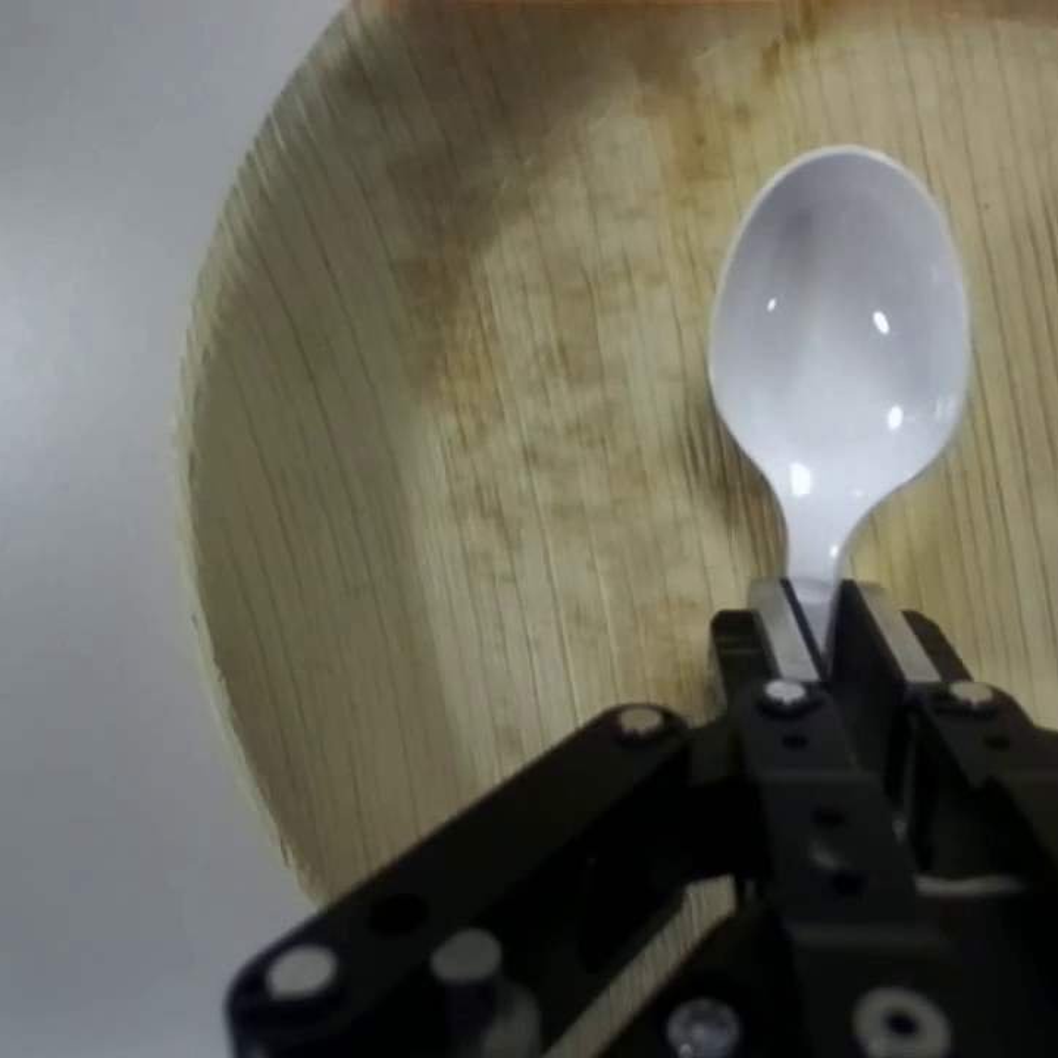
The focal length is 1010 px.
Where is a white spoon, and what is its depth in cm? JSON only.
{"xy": [839, 322], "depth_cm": 16.7}
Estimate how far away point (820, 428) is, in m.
0.17
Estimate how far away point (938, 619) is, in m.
0.18
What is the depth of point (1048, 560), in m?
0.17
